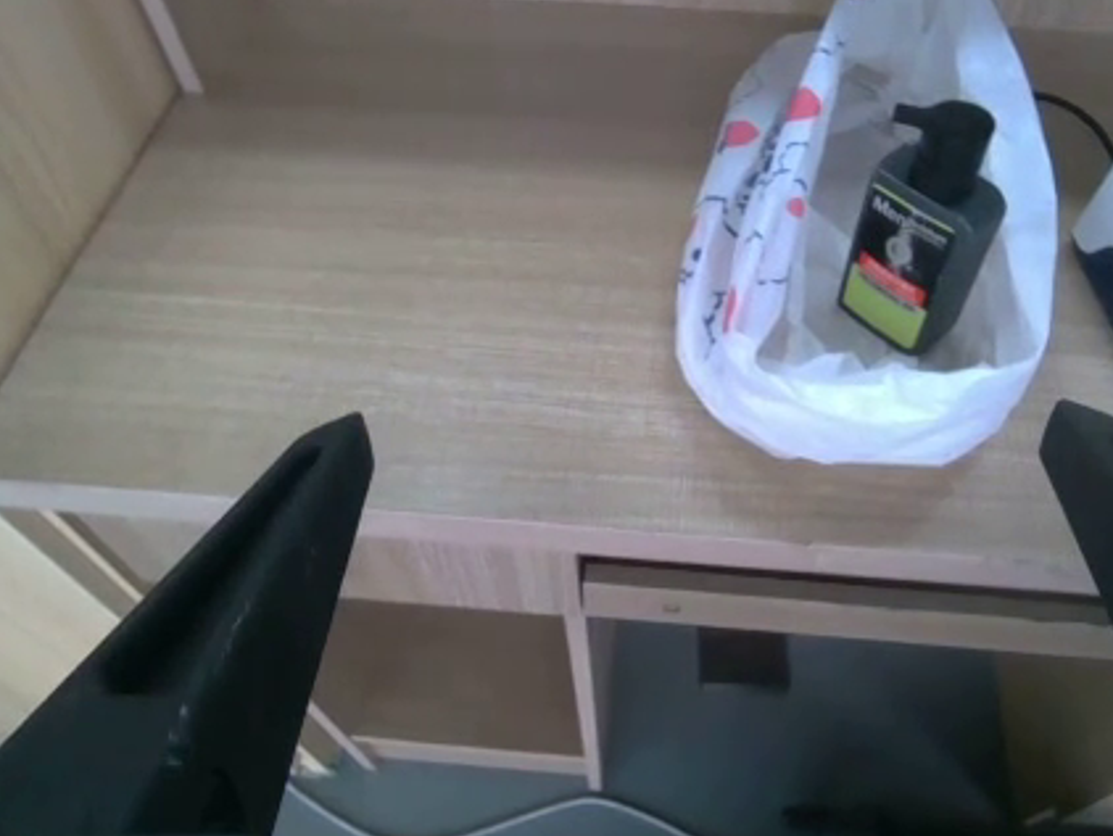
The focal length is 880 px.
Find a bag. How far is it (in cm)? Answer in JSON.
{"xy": [800, 381], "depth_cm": 38.0}
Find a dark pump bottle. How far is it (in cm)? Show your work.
Location: (929, 220)
Edge pixels: (889, 337), (969, 103)
Size in pixels = √((969 - 889)² + (337 - 103)²) = 247 px
Actual size ≈ 12.5 cm
Depth = focal length · actual size / size in pixels = 880 · 12.5 / 247 = 44.5 cm
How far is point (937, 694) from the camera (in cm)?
106.0
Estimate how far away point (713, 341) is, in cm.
40.8
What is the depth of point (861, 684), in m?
1.07
